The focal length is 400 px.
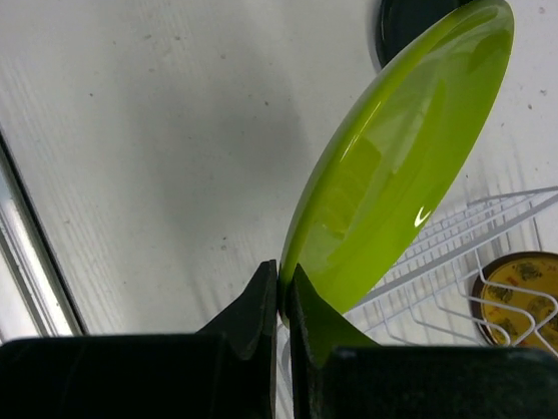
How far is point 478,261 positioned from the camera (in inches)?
15.23

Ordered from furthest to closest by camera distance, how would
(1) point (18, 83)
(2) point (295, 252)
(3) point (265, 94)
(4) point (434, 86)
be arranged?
(3) point (265, 94) → (1) point (18, 83) → (4) point (434, 86) → (2) point (295, 252)

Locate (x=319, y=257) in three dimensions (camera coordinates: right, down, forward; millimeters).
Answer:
(17, 20, 165)

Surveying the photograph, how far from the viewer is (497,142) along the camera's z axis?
1.367 ft

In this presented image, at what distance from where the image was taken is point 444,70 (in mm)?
155

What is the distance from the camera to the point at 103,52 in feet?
0.919

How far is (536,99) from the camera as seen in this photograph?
1.419 feet

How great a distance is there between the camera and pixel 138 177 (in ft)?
0.966

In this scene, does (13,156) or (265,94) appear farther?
(265,94)

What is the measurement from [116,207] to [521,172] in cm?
41.7

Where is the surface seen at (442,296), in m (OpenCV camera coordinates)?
(0.170, 0.090, 0.406)

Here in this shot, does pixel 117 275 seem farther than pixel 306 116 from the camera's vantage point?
No

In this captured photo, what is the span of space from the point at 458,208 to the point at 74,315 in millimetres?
363

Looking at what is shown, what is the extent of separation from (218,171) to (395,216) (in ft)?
0.542

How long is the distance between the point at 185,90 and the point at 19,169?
0.128 meters

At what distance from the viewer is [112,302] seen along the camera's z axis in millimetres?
294

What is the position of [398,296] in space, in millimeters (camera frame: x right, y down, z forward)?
(117, 85, 385)

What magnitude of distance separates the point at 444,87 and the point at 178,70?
8.10 inches

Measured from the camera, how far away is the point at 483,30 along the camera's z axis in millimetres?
148

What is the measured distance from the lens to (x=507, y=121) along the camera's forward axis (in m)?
0.420

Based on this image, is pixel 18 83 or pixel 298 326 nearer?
pixel 298 326

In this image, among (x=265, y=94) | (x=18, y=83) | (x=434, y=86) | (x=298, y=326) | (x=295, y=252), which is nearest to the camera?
(x=298, y=326)

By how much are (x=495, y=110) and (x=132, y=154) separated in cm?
36.6
